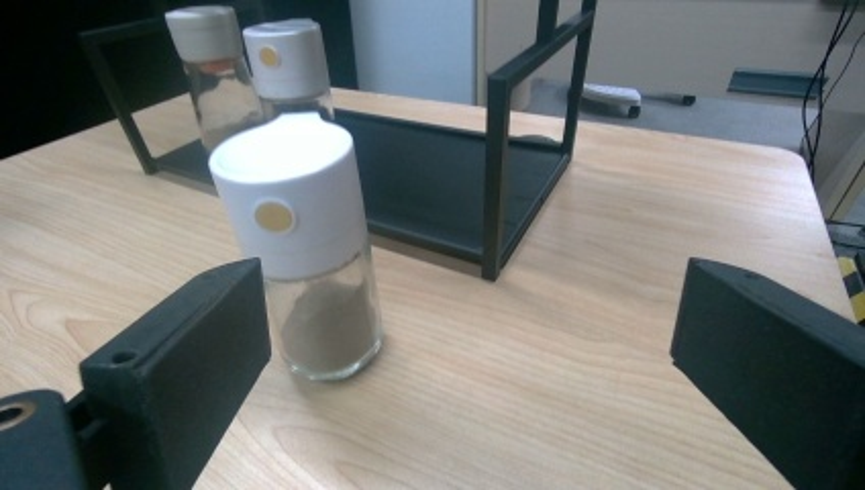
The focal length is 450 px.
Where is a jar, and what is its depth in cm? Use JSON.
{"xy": [307, 254], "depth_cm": 19.6}
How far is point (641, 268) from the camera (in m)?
0.330
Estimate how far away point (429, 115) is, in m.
0.603
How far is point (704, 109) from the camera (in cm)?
229.0
